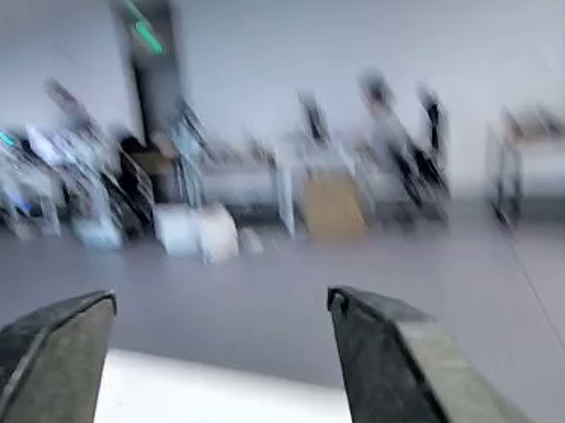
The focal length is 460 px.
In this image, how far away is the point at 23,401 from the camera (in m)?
0.06

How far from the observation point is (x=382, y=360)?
74 millimetres

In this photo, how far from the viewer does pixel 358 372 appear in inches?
3.37

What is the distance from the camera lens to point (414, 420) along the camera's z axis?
6.3 centimetres

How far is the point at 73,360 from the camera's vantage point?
0.246 ft

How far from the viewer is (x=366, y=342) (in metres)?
0.08

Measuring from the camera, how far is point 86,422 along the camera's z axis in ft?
0.26

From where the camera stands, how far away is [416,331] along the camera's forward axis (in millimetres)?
72
